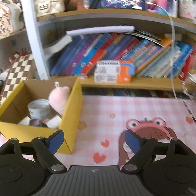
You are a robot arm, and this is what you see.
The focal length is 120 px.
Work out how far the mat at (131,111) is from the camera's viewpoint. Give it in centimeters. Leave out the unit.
42.9
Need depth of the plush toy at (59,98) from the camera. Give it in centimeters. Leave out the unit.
37.1
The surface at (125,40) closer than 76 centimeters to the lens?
yep
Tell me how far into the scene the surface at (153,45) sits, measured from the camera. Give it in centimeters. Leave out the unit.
44.3
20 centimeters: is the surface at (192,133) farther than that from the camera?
yep
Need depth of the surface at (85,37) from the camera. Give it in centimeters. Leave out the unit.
45.0
